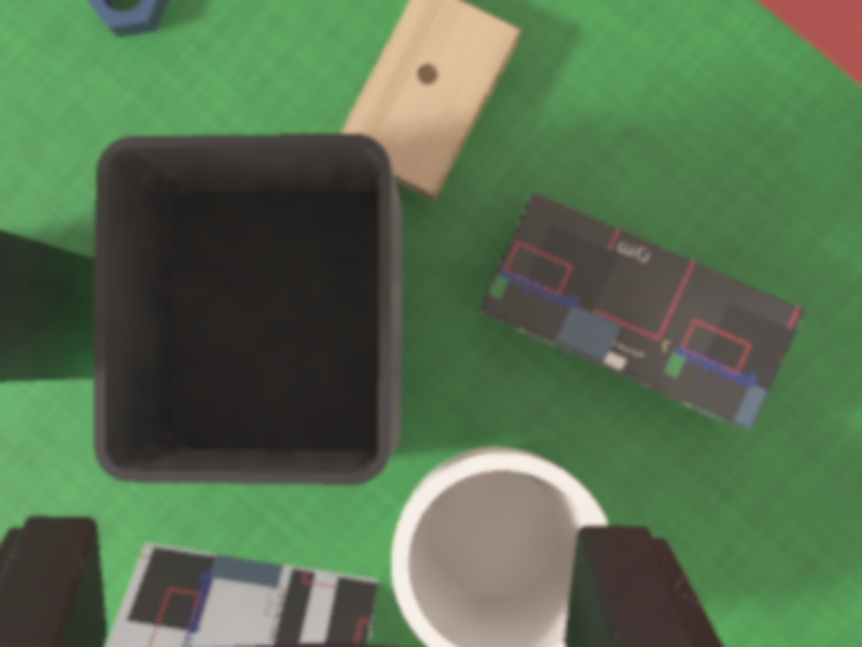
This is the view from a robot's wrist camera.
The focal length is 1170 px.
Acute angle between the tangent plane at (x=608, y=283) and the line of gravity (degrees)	90
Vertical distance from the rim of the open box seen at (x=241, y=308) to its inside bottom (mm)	87
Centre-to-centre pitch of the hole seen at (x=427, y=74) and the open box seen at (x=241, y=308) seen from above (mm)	100
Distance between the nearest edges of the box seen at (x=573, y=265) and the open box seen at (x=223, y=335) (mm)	27
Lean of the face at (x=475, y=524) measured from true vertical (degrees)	90
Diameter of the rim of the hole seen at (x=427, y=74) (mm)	8
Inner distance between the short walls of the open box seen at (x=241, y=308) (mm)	94
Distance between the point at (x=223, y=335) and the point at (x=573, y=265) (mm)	128
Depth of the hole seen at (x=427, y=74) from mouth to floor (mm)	7
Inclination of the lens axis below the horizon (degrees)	88
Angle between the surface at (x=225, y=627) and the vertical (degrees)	39
